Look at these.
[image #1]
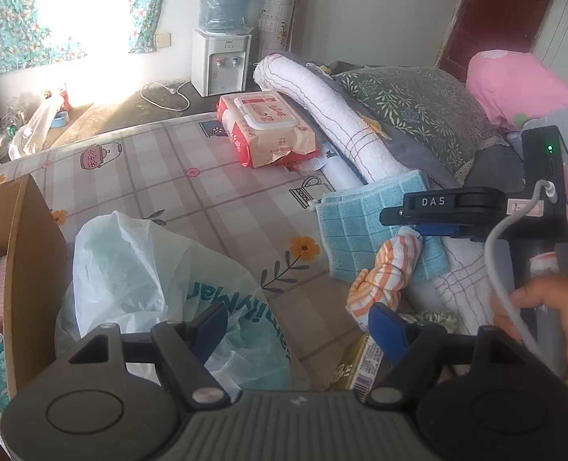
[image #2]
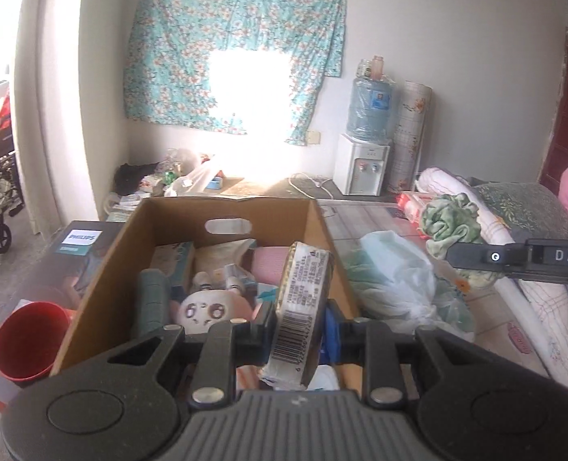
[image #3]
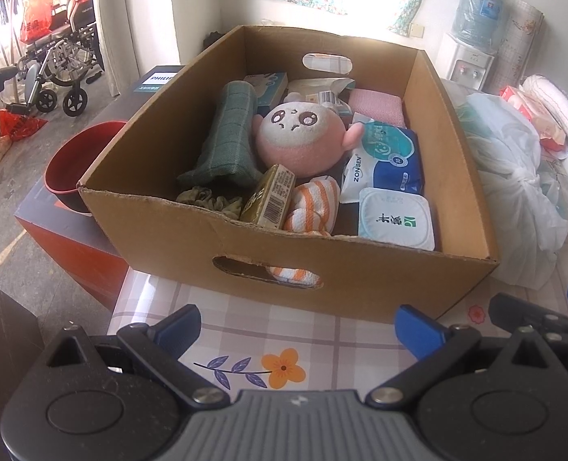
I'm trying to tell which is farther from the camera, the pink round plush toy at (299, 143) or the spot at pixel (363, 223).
the pink round plush toy at (299, 143)
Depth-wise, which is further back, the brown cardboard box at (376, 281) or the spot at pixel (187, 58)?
the spot at pixel (187, 58)
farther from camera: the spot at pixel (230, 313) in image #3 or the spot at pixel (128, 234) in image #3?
the spot at pixel (230, 313) in image #3
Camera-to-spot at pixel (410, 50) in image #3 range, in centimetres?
37.1cm
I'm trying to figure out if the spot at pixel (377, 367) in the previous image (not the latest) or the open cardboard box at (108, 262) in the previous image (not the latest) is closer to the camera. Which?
the spot at pixel (377, 367) in the previous image (not the latest)
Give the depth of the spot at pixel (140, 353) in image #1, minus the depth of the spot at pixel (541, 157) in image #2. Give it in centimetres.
-207.5cm
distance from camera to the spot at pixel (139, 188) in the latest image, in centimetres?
25.0cm
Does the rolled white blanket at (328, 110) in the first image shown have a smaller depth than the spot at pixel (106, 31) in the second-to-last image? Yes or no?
yes
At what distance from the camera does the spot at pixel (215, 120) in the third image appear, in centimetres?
32.3cm
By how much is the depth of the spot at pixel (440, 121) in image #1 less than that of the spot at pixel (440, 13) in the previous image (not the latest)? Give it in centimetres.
104.8cm
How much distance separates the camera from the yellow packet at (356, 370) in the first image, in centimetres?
21.9cm
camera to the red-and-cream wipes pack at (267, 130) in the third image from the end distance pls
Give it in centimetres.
40.9cm
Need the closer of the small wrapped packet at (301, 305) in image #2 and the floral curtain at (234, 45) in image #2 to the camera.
the small wrapped packet
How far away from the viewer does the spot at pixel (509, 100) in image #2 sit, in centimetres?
185.1cm
